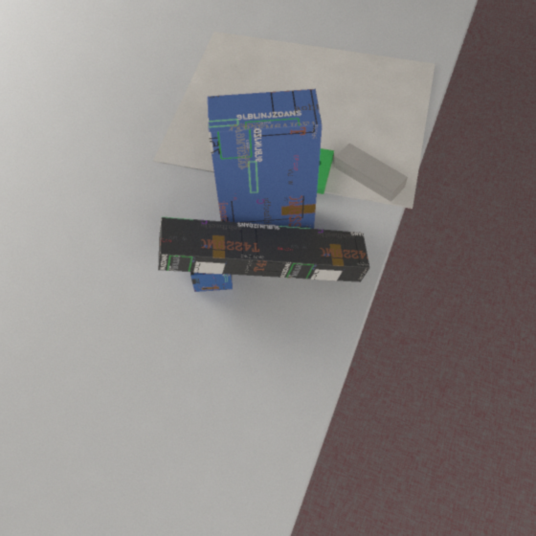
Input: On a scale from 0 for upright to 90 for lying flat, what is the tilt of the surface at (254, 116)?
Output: 90°
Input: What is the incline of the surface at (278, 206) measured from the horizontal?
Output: 90°
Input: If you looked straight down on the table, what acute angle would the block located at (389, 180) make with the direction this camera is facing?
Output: 47°
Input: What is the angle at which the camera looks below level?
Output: 58°
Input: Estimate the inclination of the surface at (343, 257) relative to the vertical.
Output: 76°
